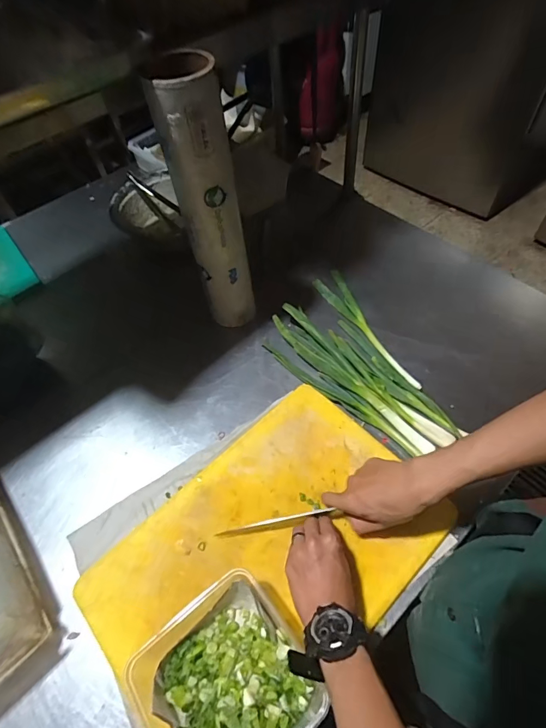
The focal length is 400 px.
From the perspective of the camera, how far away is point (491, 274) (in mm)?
807

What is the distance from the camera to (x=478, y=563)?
1.416 ft

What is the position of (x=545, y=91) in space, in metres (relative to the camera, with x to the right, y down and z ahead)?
(1.434, -1.434, 2.089)

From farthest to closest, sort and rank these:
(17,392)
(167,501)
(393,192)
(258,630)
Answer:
(393,192)
(17,392)
(167,501)
(258,630)

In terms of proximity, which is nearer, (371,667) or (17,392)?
(371,667)

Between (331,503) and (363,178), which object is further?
(363,178)

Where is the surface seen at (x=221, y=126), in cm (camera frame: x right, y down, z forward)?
(-6.2, -28.6, 47.7)

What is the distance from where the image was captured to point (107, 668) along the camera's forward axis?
480mm

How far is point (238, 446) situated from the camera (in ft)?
2.009

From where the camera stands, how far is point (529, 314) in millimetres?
748

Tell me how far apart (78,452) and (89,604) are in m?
0.224

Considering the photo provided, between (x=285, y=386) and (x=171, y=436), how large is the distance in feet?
0.672

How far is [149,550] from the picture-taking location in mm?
538

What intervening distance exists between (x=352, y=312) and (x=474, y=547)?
425mm

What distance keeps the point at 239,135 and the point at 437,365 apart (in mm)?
925

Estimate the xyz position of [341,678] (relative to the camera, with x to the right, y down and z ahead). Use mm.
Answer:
(60, 273, 345)

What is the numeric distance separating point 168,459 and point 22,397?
322 millimetres

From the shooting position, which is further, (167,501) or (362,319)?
(362,319)

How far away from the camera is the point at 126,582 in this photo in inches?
20.46

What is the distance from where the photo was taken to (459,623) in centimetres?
39.3

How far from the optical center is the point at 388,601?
1.590ft

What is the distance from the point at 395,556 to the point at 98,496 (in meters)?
0.433

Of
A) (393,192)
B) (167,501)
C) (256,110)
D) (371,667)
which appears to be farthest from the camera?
(393,192)
